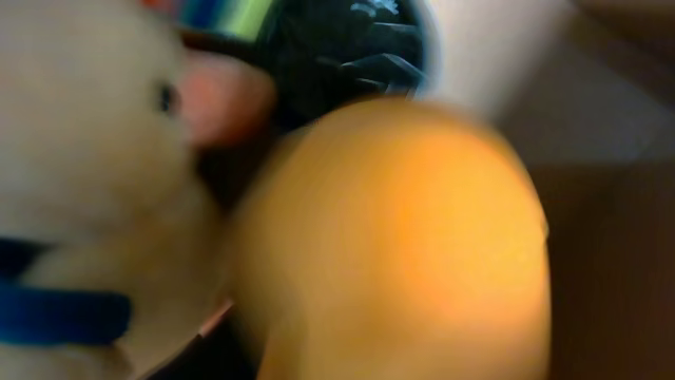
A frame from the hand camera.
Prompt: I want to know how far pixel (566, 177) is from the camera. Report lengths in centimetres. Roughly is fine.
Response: It's 12 centimetres away.

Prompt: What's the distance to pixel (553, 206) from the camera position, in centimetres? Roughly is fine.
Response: Roughly 12 centimetres from the viewpoint.

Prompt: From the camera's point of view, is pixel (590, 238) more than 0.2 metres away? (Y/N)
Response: N

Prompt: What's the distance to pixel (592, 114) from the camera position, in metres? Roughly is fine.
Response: It's 0.11 metres away.

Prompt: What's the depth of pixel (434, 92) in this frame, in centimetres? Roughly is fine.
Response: It's roughly 12 centimetres from the lens.

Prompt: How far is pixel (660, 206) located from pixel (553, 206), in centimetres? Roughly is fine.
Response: Close to 3 centimetres.

